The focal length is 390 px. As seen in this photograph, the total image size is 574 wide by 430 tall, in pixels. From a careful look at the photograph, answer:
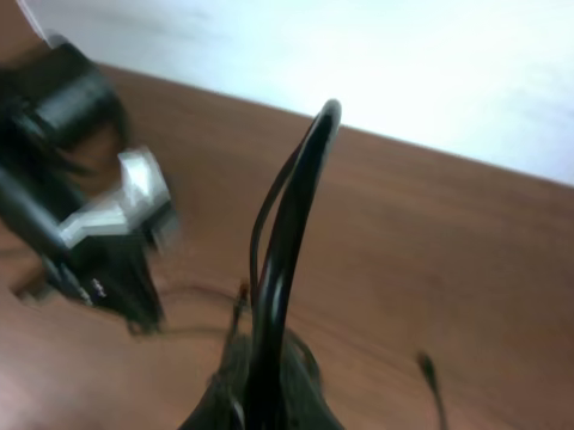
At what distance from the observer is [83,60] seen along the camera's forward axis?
0.267m

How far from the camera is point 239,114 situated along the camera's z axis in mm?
827

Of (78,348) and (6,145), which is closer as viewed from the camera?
(6,145)

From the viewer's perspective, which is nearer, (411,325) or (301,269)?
(411,325)

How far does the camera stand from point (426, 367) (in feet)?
1.699

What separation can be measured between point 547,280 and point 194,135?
0.664 metres

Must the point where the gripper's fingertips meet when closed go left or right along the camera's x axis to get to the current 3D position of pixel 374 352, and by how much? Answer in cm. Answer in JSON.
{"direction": "right", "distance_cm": 12.3}

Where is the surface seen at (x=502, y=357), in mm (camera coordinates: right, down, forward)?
(283, 188, 522)

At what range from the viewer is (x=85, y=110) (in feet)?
0.867

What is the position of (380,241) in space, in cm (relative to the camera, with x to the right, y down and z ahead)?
(15.0, 4.3, 63.0)

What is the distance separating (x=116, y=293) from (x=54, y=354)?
368mm

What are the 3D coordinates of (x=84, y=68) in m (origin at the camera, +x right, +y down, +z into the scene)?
(-0.142, -0.103, 0.263)

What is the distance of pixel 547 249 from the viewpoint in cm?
61.2

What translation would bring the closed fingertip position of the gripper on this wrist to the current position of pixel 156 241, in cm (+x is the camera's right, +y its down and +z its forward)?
(-8.3, -1.7, 16.2)

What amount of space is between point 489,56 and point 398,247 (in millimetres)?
307

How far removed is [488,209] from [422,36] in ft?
0.981

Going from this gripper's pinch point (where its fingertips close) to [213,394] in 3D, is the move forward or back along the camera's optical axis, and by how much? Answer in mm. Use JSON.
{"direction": "back", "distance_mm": 30}

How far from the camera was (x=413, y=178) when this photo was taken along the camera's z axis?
70.4cm

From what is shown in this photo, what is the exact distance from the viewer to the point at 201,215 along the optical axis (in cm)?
67.6

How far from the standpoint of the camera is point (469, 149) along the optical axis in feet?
2.305

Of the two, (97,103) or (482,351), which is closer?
(97,103)

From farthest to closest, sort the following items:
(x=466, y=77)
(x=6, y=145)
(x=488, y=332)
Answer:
1. (x=466, y=77)
2. (x=488, y=332)
3. (x=6, y=145)

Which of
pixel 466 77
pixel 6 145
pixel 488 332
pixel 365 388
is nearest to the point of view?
pixel 6 145

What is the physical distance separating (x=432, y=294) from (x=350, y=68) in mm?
398

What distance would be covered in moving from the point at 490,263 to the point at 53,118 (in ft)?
1.965

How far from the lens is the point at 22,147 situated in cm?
25.5

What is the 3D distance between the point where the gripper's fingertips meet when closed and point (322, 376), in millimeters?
461
